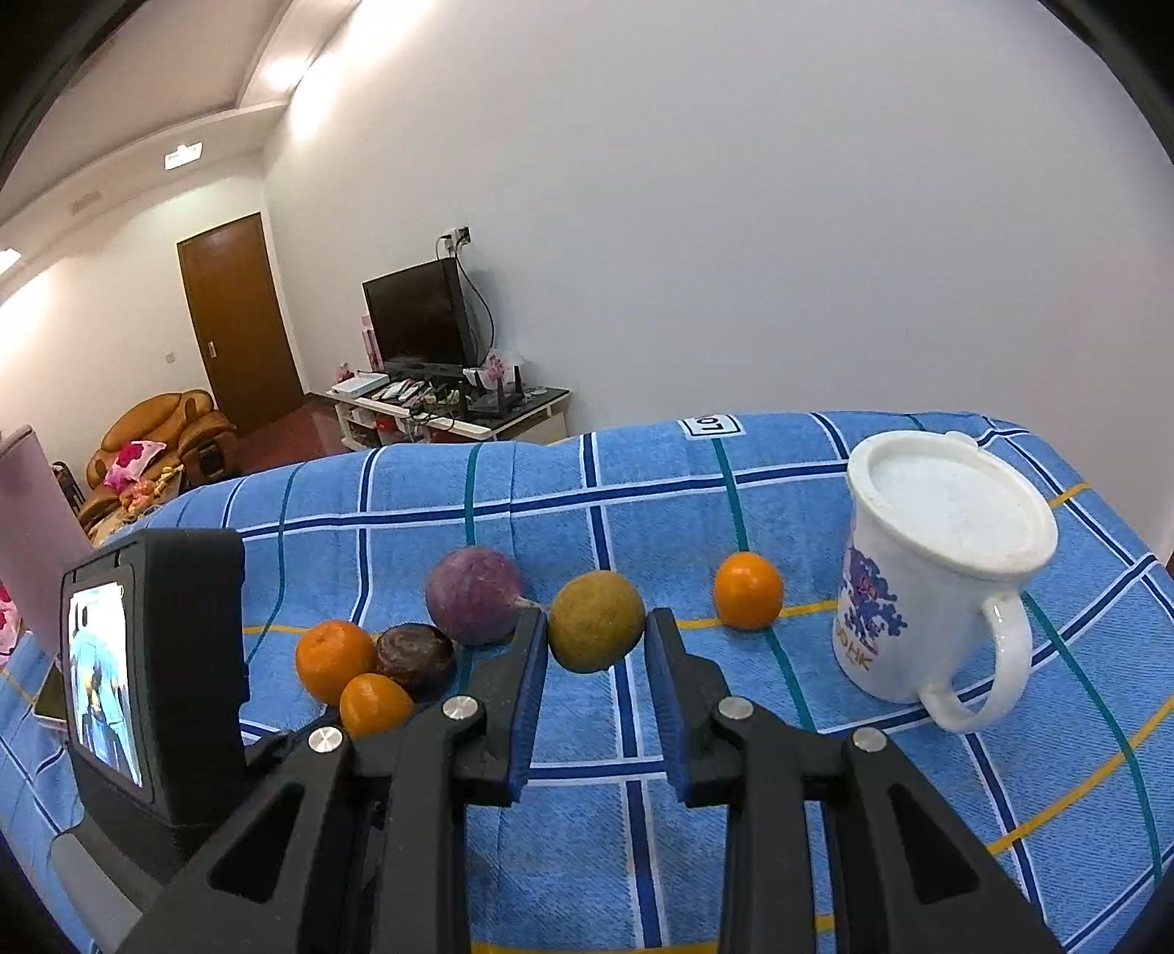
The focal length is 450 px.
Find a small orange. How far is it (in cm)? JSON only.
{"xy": [748, 588], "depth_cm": 20.7}
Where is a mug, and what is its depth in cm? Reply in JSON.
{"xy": [952, 531], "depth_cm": 12.2}
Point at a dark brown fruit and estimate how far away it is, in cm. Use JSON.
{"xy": [413, 654], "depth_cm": 19.9}
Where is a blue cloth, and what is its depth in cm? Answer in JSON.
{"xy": [596, 859], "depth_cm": 12.9}
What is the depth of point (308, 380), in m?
3.537
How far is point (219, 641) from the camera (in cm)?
6.6
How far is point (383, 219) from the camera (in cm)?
173.6
